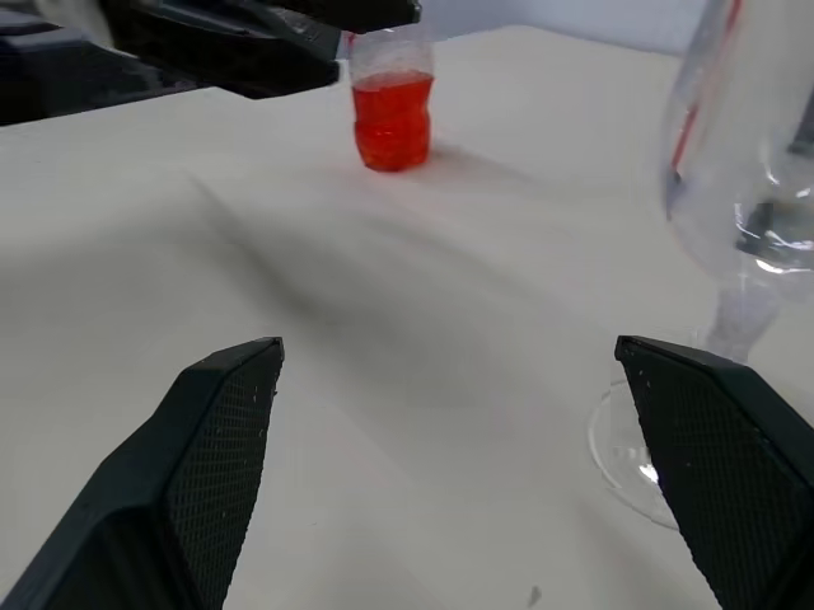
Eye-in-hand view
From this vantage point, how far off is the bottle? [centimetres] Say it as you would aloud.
Thirty-six centimetres
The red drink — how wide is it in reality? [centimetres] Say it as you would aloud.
Six centimetres
